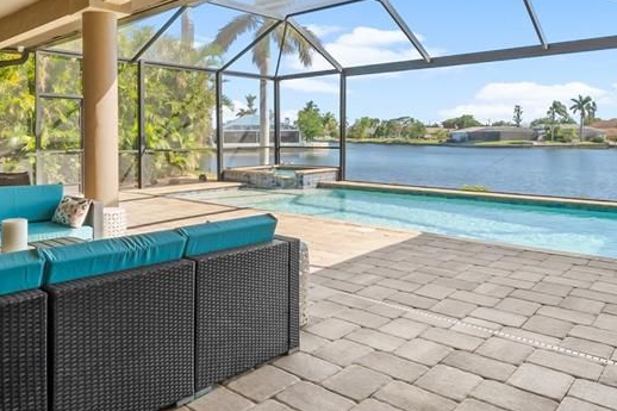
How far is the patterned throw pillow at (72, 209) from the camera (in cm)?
424.6
